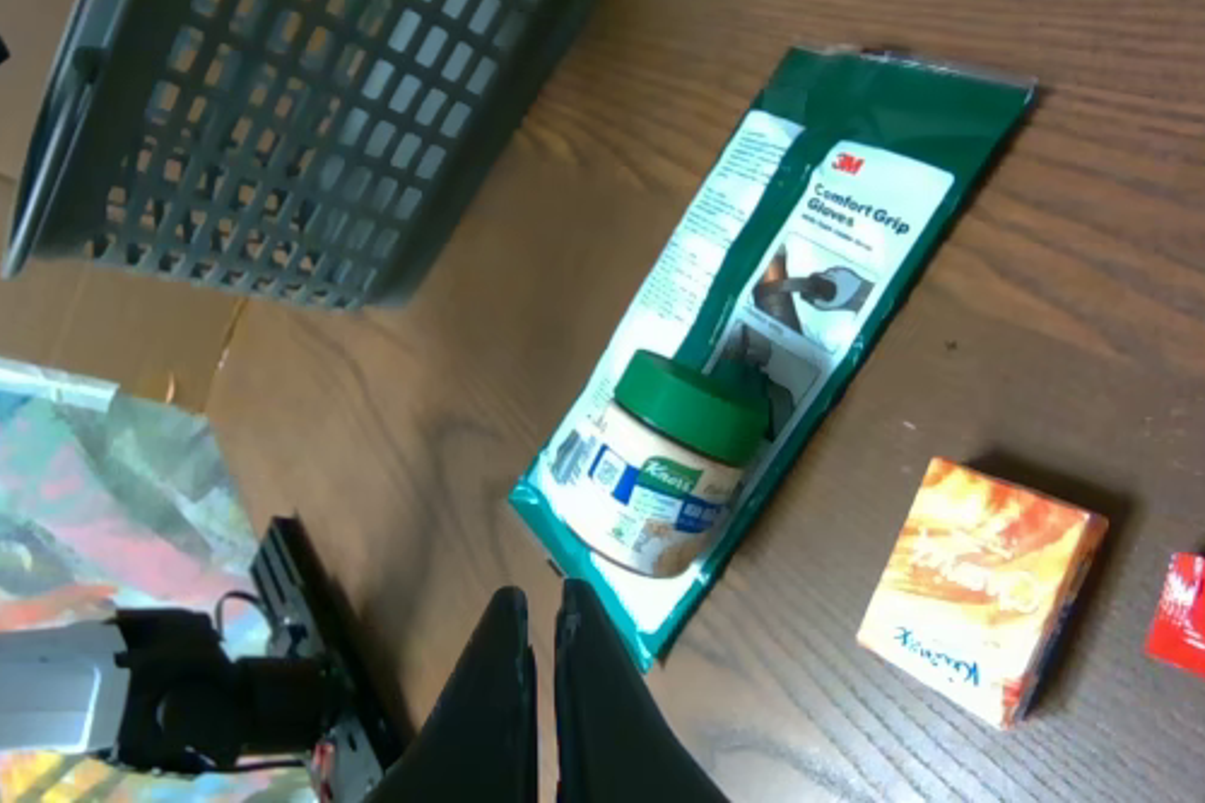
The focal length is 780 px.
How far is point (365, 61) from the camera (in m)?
0.504
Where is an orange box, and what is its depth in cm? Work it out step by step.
Location: (996, 546)
Edge pixels: (932, 686), (1021, 488)
Apparent span = √((1021 − 932)² + (686 − 488)²) = 217 px
Physical span ≈ 7.3 cm
Distance from the camera = focal length × physical span / apparent span = 780 × 7.3 / 217 = 26.2 cm
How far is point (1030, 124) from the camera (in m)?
0.308
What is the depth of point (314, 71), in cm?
49.3
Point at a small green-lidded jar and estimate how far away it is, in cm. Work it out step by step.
Location: (673, 444)
Edge pixels: (596, 435), (728, 501)
Apparent span = √((728 − 596)² + (501 − 435)²) = 148 px
Physical span ≈ 6.2 cm
Distance from the camera = focal length × physical span / apparent span = 780 × 6.2 / 148 = 32.7 cm
